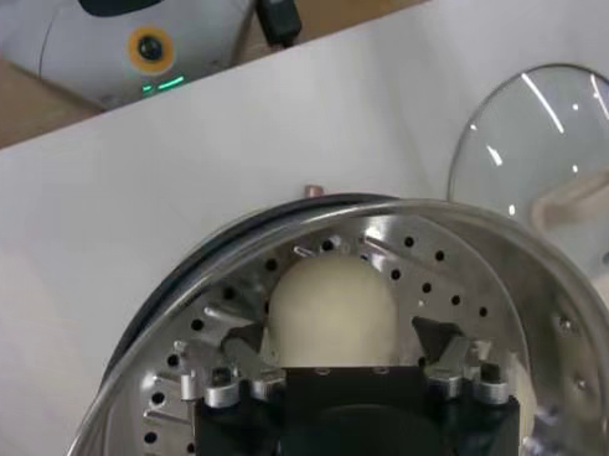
(1) Would you say point (604, 229) is behind point (71, 348), depth-wise, from the camera's view? Write 1 for yes and 0 for no.
Solution: 1
(2) Would you say point (578, 301) is behind point (411, 60), depth-wise, from the camera's view? Write 1 for yes and 0 for no.
Solution: 0
(3) Would you say point (595, 236) is behind point (509, 330), depth-wise, from the camera's view? Write 1 for yes and 0 for no.
Solution: 1
